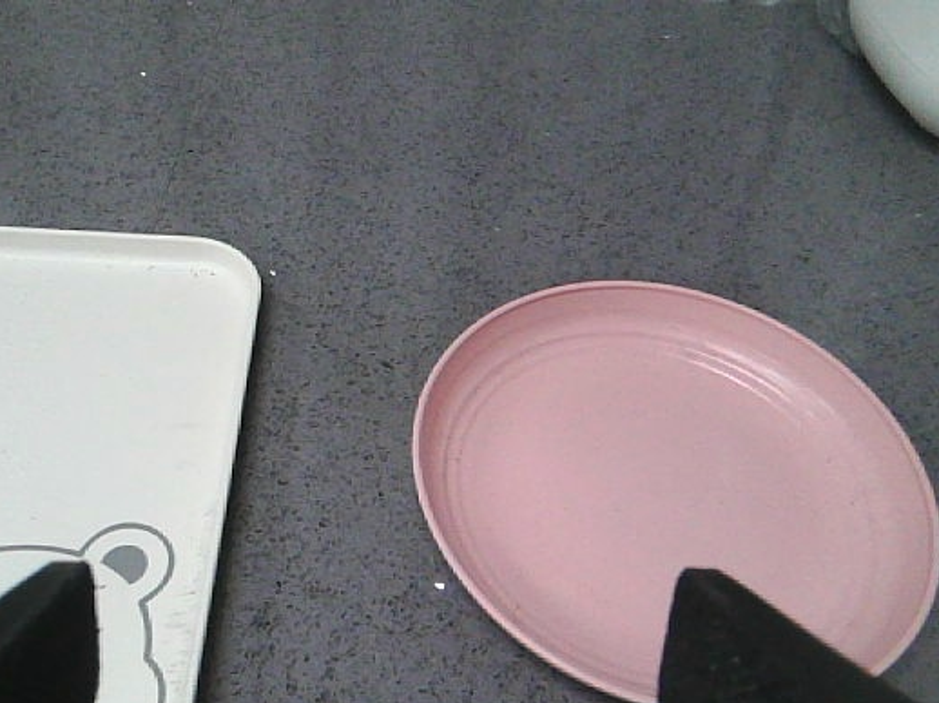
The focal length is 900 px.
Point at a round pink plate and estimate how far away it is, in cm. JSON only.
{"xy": [620, 433], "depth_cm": 38.0}
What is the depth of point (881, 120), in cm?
55.6
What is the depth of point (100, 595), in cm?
32.4
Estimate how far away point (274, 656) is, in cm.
31.7
